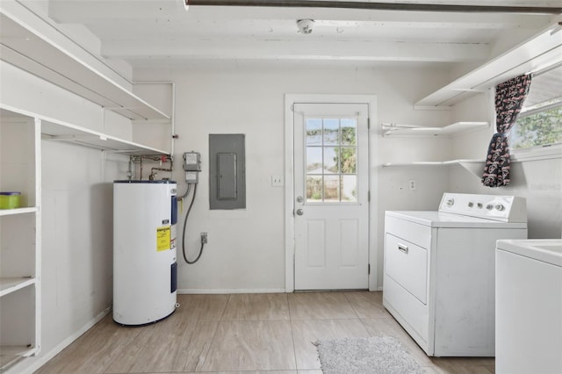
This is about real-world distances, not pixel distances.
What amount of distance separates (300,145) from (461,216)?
63.1 inches

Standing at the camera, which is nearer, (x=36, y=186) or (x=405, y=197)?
(x=36, y=186)

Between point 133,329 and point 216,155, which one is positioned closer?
point 133,329

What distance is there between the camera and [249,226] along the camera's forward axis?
2.84 meters

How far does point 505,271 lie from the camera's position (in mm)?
1196

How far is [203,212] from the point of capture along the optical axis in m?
2.81

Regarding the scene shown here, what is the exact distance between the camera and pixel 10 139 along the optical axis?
125 centimetres

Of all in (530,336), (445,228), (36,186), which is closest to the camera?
(530,336)

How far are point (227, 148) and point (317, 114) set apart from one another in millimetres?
1041

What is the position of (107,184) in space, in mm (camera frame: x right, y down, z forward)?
(-1591, -20, 2402)

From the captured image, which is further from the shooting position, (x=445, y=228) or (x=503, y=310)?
(x=445, y=228)

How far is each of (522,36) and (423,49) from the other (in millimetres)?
682

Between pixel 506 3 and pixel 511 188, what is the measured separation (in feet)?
4.36

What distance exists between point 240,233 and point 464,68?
2.85 m

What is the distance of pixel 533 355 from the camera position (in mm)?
1052

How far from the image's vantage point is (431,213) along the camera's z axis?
7.54 feet

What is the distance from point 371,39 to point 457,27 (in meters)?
0.66

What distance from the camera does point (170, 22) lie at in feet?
6.95

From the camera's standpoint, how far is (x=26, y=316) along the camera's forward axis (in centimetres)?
129

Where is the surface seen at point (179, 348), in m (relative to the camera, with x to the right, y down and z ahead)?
(-0.73, 1.17, 1.88)

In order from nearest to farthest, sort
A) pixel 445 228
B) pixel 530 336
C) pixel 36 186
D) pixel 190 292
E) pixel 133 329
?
1. pixel 530 336
2. pixel 36 186
3. pixel 445 228
4. pixel 133 329
5. pixel 190 292

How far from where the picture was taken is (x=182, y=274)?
110 inches

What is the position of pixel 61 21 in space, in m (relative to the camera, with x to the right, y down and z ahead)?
(-1.51, -1.14, 1.80)
